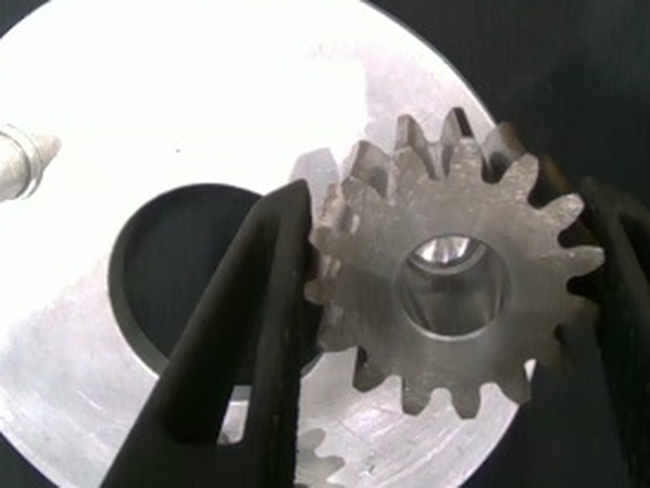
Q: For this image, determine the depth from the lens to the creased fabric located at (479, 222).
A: The camera can't see the creased fabric from here.
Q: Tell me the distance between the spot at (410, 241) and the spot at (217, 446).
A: Estimated: 40 mm.
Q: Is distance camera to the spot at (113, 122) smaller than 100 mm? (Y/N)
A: N
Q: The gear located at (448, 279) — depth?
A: Approximately 112 mm.
